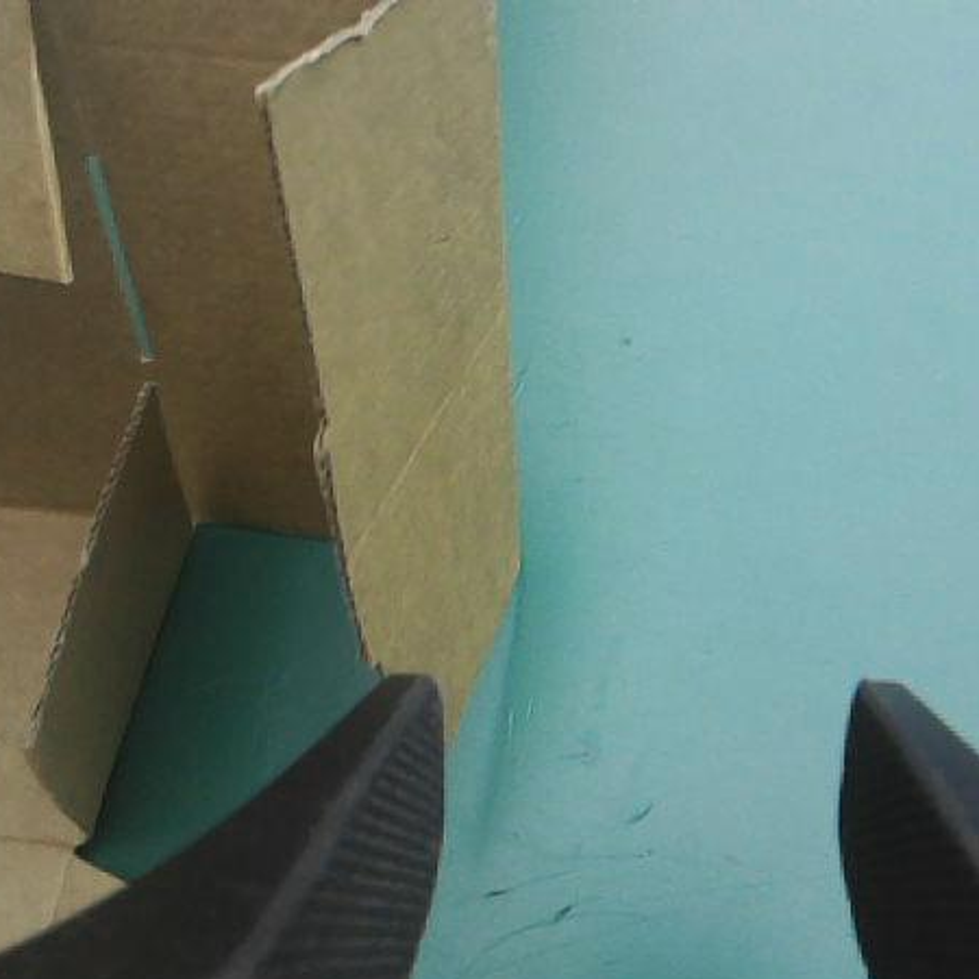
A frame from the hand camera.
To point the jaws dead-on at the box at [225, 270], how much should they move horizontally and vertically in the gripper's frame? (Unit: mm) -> left: 100, then up: 27
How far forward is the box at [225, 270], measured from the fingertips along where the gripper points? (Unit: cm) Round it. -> 16
